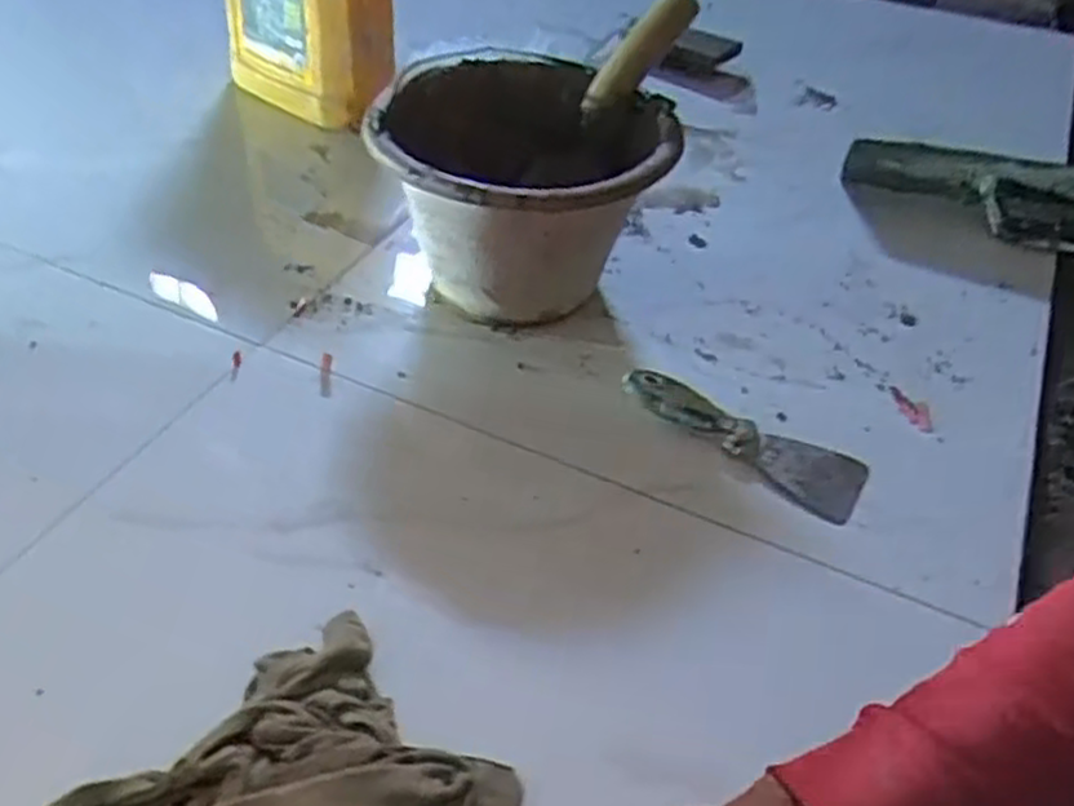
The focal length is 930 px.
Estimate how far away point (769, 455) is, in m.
0.71
